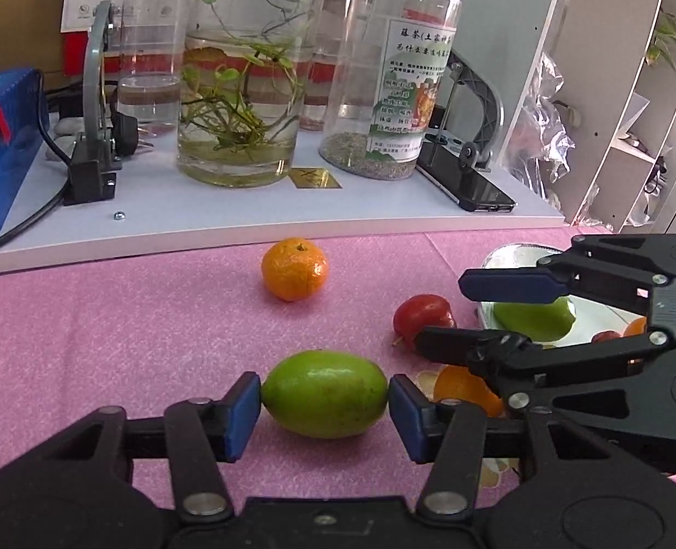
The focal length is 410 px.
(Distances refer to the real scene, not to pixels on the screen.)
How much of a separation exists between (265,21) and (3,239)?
0.22m

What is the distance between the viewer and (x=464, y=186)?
1.218 feet

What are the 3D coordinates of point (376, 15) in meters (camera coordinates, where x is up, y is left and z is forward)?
(0.205, -0.032, 0.275)

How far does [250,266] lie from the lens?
246 mm

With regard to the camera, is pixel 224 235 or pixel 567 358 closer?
pixel 567 358

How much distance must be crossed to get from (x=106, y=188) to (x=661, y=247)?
13.41 inches

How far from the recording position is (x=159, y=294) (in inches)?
8.29

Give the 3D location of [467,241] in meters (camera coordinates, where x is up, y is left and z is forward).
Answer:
(0.028, -0.110, 0.334)

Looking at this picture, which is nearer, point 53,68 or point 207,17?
point 207,17

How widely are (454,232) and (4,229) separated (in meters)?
0.35

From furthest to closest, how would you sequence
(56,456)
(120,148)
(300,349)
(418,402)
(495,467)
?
(120,148) > (300,349) > (495,467) > (418,402) > (56,456)

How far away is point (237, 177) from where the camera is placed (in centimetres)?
29.0

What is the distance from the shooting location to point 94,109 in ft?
0.78

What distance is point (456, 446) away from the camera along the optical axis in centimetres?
7.8

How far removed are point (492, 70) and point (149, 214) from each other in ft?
1.56

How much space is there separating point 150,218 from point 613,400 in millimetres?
261

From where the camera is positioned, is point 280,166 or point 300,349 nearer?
point 300,349

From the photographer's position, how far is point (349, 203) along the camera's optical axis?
31.3cm

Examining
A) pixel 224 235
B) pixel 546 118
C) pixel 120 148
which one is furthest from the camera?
pixel 546 118

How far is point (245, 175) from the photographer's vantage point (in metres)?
0.29

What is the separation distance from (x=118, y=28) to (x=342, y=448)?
1.210ft

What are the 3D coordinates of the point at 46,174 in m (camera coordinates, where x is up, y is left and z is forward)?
(0.082, 0.230, 0.257)

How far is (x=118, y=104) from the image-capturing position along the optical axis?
1.053 ft
